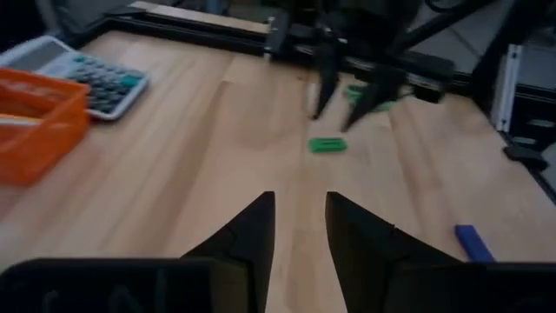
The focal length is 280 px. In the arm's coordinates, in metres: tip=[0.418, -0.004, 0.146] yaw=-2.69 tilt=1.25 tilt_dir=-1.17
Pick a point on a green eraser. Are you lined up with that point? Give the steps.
Green eraser: pixel (321, 144)
Spot straight below the gripper: below the image
Offset right in the image ≈ 0.064 m
Offset up in the image ≈ 0.231 m
Image right, in the arm's axes = (cos(yaw), sin(yaw)) = (cos(-2.69), sin(-2.69)) = (-0.900, -0.436)
Image up, in the arm's axes = (-sin(yaw), cos(yaw)) = (0.436, -0.900)
Move = offset right × image right + offset up × image up = 0.064 × (-0.900, -0.436) + 0.231 × (0.436, -0.900) = (0.043, -0.236) m
Target = tip + move = (0.418, -0.004) + (0.043, -0.236) = (0.461, -0.240) m
Length of the move = √(0.043² + (-0.236)²) = 0.240 m
Lined up (within 0.02 m)? 0.240 ≥ 0.02, so no
